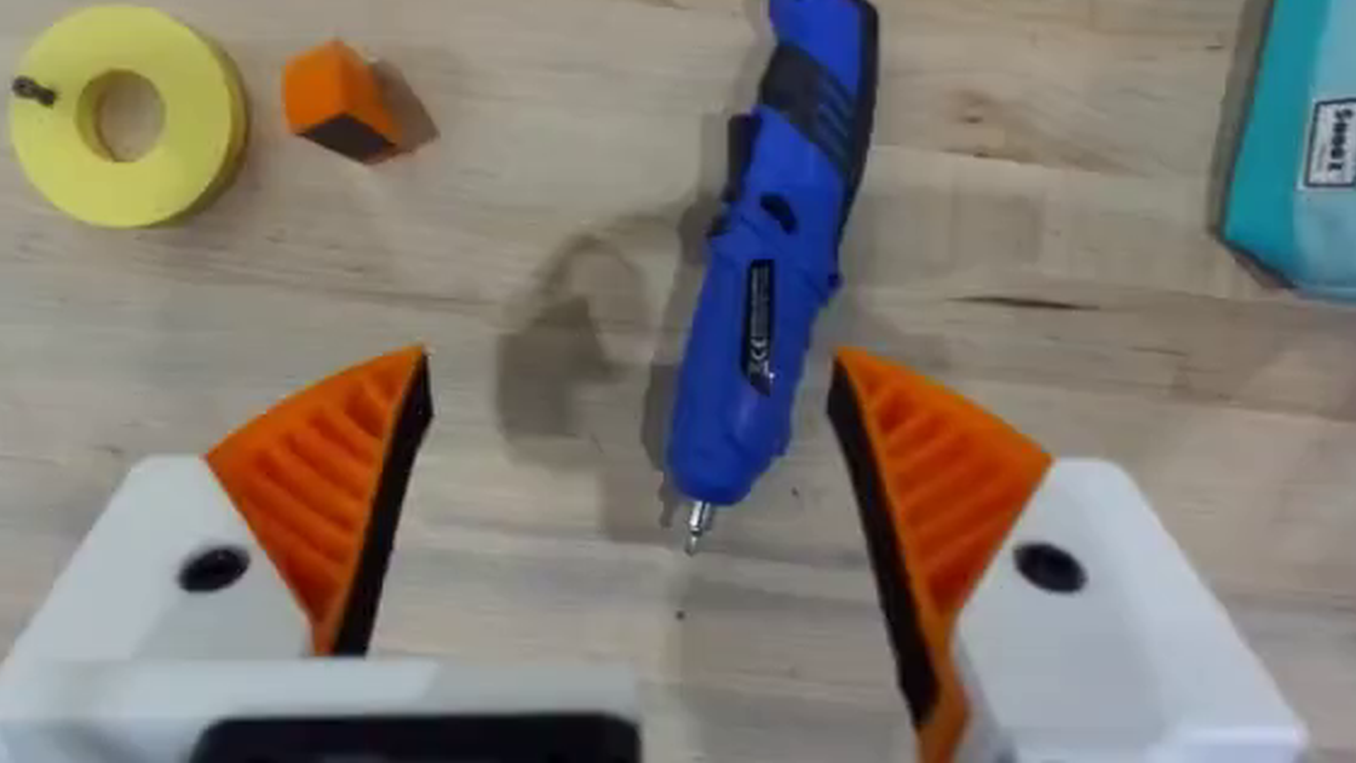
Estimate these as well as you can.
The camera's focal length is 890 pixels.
will need to grip the yellow disc, how wide is it
Answer in inches. Just the number. -> 3.5
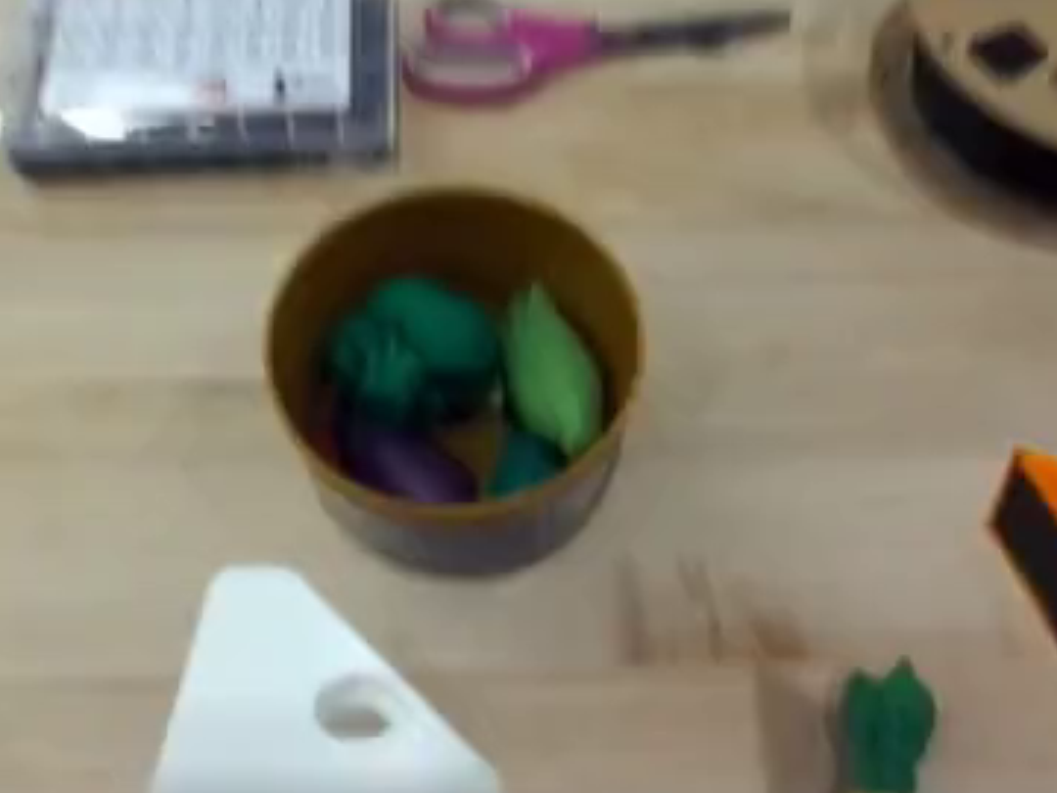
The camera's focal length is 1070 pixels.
will need to grip the bucket, how wide is it
Answer in inches. Just the number. -> 5.6
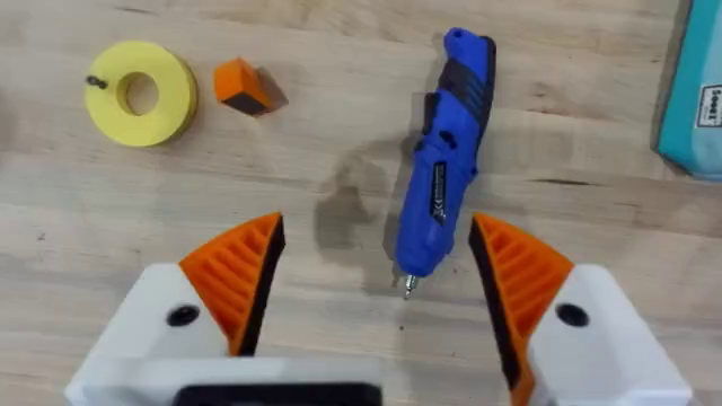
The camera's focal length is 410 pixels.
will need to grip the blue screwdriver, how wide is it
Answer in inches. Just the number. -> 2.1
